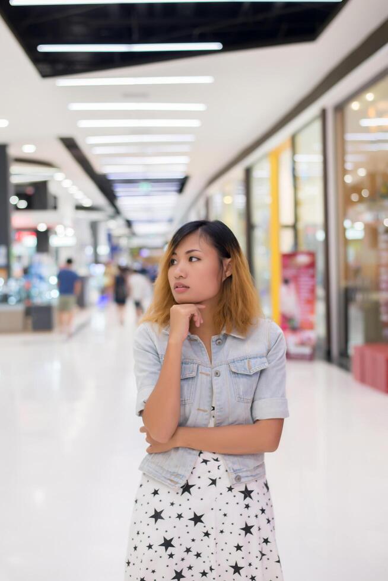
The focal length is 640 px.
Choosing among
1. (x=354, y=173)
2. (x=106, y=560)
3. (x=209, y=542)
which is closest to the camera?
(x=209, y=542)

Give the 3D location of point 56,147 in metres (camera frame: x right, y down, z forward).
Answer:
(-2.91, -3.02, 13.58)

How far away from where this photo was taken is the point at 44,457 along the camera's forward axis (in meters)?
4.59

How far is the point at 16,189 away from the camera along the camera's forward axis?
21781 millimetres

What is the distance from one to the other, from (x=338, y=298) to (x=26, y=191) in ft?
51.7

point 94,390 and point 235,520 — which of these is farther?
point 94,390

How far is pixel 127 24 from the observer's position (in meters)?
7.36

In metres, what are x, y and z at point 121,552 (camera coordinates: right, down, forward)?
(-0.34, 1.21, 2.99)

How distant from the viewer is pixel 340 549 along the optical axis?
2.98 meters

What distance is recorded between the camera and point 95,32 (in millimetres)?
7473

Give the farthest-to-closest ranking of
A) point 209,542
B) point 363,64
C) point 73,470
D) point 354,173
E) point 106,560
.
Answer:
point 354,173, point 363,64, point 73,470, point 106,560, point 209,542

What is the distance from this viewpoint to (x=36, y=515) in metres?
3.47

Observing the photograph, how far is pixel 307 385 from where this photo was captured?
23.6 ft

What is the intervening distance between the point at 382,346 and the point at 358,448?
117 inches

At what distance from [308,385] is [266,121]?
228 inches

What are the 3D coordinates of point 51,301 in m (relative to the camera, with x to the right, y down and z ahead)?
(-3.01, 0.23, 13.65)

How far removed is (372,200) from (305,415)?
3.25 m

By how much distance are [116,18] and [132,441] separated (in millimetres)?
4850

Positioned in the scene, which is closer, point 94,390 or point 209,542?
point 209,542

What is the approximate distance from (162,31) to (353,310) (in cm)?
422

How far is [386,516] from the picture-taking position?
3.36 meters

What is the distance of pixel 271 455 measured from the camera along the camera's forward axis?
448cm

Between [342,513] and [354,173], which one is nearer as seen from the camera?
[342,513]
